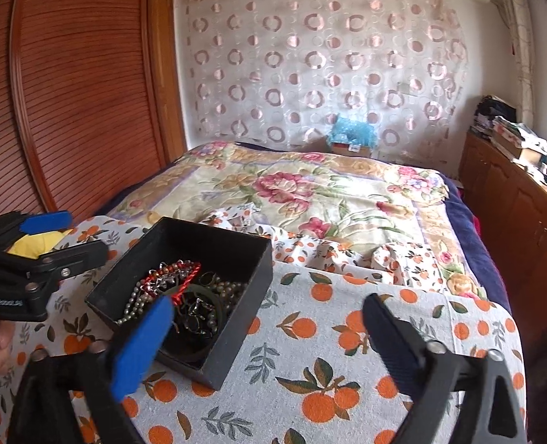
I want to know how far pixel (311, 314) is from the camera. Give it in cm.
about 20.9 cm
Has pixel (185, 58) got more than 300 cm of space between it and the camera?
no
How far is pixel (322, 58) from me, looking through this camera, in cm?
about 148.0 cm
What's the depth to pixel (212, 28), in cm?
about 147.9 cm
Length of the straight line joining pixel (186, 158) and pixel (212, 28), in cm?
about 129.8 cm
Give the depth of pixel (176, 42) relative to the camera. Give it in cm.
about 159.3 cm
